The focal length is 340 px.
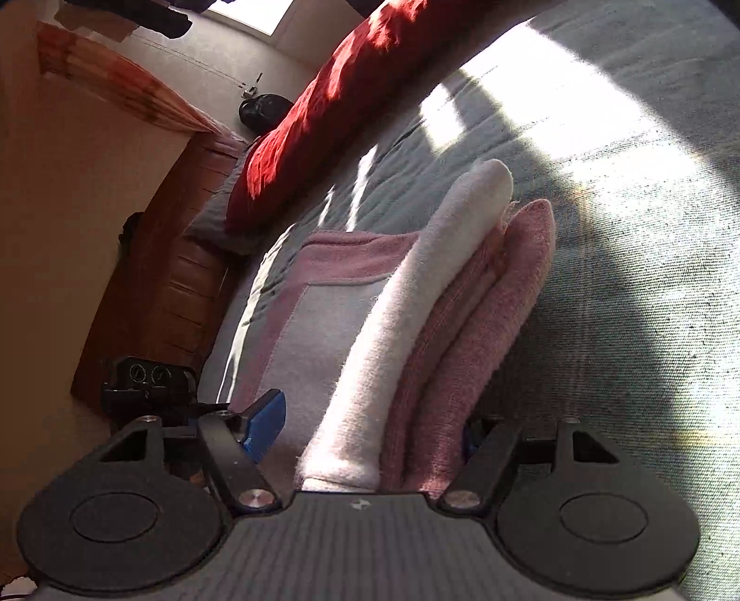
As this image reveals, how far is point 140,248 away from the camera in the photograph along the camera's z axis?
4.306 feet

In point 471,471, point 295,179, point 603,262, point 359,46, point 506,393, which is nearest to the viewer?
point 471,471

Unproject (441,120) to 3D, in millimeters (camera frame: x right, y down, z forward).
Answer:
(95, -240, 415)

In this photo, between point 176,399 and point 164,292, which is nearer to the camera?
point 176,399

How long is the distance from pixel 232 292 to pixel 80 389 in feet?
2.691

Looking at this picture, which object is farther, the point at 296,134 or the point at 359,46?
the point at 296,134

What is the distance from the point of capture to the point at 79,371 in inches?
41.72

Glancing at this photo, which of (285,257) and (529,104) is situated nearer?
(529,104)

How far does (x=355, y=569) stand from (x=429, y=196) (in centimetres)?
35.2

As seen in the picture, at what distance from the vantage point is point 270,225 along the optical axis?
48.51 inches

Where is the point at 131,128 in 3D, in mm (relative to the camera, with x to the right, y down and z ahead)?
(-1281, -957, 1400)

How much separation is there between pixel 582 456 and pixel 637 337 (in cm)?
9.9

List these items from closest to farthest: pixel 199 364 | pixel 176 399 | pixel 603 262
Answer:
1. pixel 603 262
2. pixel 176 399
3. pixel 199 364

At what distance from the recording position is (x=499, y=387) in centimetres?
18.9

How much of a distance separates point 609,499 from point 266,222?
129.5 centimetres

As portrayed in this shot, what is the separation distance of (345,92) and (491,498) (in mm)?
794

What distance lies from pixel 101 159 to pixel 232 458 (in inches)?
77.42

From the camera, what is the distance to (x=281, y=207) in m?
1.115

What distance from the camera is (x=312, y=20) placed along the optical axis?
6.117 ft

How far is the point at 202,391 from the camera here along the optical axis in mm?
1099

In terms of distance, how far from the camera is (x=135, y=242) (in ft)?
4.296

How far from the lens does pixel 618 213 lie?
0.521ft

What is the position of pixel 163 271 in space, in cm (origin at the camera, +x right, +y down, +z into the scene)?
(-90.1, -13.9, 133.5)
